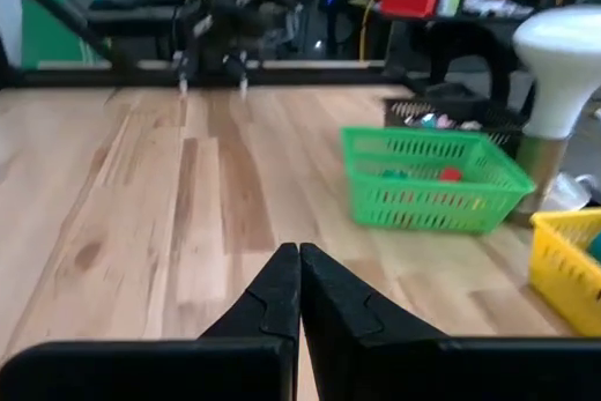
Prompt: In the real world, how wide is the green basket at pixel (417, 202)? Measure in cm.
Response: 15.2 cm

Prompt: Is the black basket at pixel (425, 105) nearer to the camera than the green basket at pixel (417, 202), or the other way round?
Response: the green basket

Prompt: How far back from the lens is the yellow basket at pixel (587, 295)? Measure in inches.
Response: 9.2 in

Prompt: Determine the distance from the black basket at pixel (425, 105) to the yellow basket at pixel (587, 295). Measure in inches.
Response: 13.1 in

